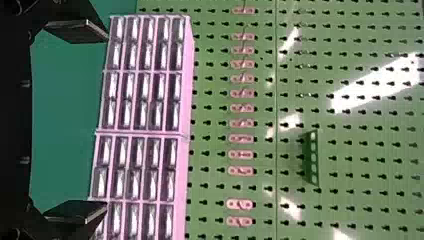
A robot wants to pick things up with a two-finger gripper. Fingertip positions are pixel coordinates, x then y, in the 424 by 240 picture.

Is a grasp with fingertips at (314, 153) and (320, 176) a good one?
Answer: No

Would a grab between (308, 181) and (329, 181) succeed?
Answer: No

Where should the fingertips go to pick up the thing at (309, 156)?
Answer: [[304, 147], [328, 148]]

